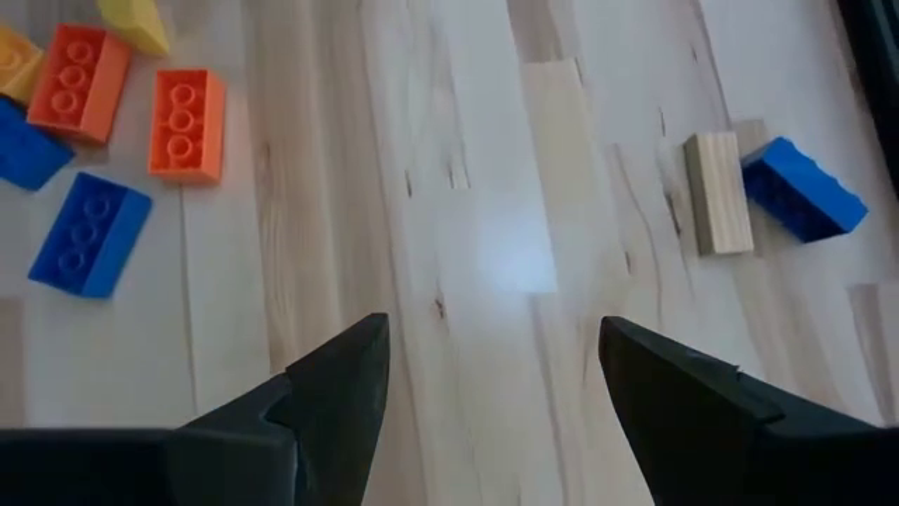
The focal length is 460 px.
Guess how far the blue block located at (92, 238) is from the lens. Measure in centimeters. The blue block located at (92, 238) appears at a camera distance of 24.8 centimeters.
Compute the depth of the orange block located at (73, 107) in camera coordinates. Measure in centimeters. From where the picture was taken, the orange block located at (73, 107) is about 25.8 centimeters away.
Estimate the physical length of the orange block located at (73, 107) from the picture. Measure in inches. Tip to tip, the orange block located at (73, 107) measures about 2.6 inches.
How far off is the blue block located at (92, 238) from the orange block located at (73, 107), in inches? The orange block located at (73, 107) and the blue block located at (92, 238) sit about 3.1 inches from each other.
